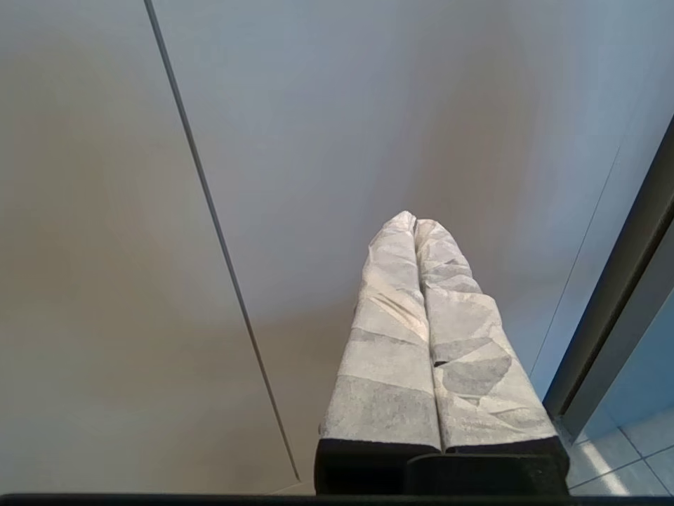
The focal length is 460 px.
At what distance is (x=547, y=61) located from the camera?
16.35 inches

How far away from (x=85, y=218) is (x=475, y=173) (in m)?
0.360

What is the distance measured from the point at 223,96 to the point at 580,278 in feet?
1.915

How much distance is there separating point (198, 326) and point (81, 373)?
0.401 ft

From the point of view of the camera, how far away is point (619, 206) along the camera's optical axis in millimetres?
594

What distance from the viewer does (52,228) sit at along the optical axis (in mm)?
376

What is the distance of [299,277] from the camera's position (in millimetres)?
497

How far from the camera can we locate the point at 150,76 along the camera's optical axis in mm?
326

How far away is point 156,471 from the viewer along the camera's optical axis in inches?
25.93

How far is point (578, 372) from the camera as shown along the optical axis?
2.797ft

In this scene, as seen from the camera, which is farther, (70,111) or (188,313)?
(188,313)

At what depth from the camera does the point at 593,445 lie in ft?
3.168

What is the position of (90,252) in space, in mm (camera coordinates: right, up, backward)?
(-204, 0, -399)

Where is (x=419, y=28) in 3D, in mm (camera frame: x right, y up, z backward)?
(64, 176, -362)

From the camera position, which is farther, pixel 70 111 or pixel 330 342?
pixel 330 342

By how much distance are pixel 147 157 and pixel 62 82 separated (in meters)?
0.070

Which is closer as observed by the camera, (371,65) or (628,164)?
(371,65)

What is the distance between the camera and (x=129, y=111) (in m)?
0.336

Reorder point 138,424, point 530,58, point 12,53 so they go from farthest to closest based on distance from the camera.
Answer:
point 138,424 > point 530,58 > point 12,53

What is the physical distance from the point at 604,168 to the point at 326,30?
0.387 m

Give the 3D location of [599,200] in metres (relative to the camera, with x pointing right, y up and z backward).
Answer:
(0.338, 0.068, -0.573)

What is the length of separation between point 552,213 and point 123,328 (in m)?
0.498

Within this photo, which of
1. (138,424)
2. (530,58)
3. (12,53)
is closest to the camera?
(12,53)
